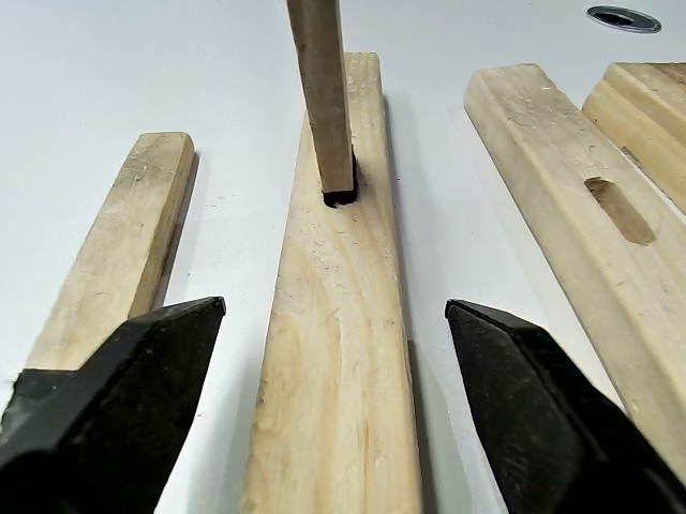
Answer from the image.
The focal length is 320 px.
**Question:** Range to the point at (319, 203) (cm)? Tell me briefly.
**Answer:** 12.3 cm or so.

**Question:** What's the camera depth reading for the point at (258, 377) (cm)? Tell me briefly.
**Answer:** It's about 10.7 cm away.

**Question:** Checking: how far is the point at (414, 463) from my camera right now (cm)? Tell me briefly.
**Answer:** I'd estimate 7.7 cm.

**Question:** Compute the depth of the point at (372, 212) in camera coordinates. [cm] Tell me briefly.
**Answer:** 11.9 cm, roughly.

